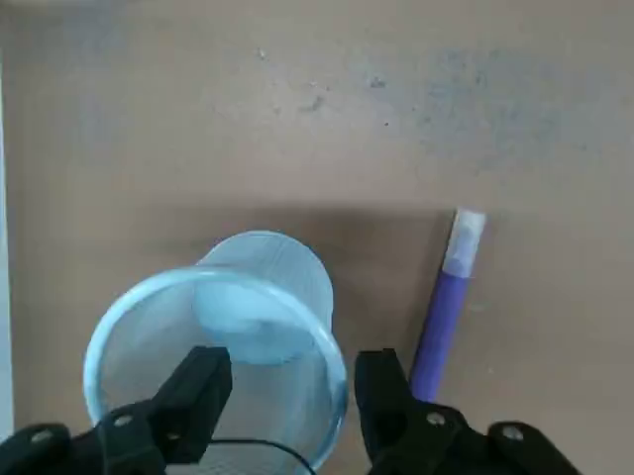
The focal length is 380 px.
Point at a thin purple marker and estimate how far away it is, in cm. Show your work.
Position in the image: (443, 308)
Edges: (431, 300), (461, 309)
Span in the image = sqrt((461 - 431)^2 + (309 - 300)^2) = 31 px
Real span ≈ 1.8 cm
Depth = focal length * real span / span in the image = 380 * 1.8 / 31 = 22.1 cm
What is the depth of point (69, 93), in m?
0.205
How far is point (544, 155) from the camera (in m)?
0.206
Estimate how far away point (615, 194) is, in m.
0.209
